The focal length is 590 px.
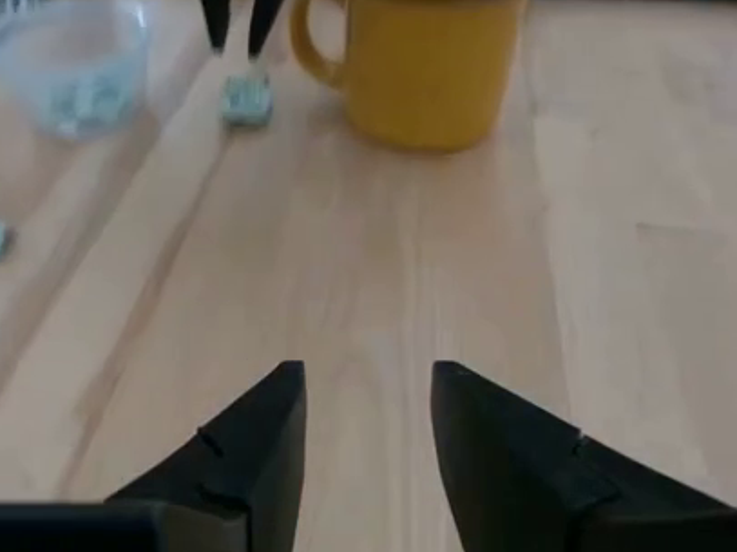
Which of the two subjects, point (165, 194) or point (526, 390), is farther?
point (165, 194)

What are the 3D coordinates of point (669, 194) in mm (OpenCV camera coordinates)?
(166, -45, 346)

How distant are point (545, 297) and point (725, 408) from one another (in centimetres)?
8.2

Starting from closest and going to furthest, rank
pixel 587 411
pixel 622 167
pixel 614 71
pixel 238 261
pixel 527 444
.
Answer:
pixel 527 444
pixel 587 411
pixel 238 261
pixel 622 167
pixel 614 71

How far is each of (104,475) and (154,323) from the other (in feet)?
0.244

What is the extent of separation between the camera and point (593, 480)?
0.217 feet

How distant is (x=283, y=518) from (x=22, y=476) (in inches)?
7.16

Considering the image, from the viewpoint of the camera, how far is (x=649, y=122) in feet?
1.300

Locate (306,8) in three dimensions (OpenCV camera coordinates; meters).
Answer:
(-0.039, -0.166, 0.366)

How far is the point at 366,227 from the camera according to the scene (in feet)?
1.037

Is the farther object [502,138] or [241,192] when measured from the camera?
[502,138]

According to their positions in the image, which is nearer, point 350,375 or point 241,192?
point 350,375

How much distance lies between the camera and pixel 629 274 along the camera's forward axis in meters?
0.300

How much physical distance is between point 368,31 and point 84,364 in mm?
225

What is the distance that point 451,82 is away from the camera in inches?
12.93

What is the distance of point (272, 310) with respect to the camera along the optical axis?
272 millimetres

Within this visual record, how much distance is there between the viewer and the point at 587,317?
0.280 metres

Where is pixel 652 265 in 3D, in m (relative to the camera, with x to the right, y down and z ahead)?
(0.139, -0.005, 0.306)

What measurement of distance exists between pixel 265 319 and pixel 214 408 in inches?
1.97

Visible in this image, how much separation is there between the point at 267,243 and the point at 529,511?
248 millimetres

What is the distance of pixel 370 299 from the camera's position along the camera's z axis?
280mm

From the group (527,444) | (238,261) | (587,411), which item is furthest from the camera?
(238,261)

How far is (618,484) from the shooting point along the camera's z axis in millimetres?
66
